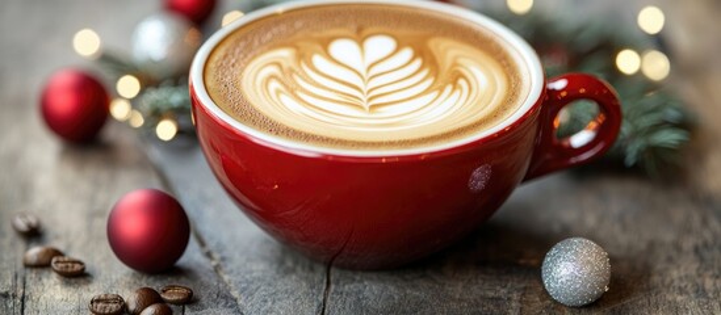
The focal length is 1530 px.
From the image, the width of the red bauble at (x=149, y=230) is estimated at 26mm.
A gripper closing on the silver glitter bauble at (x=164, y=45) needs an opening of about 26mm.
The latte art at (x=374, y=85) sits 478mm from the camera.
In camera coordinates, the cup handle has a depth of 494mm.
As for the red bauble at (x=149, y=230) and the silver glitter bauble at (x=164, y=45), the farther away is the silver glitter bauble.
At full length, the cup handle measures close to 40mm.
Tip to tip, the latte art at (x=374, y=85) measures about 83mm.
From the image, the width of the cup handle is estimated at 26mm.
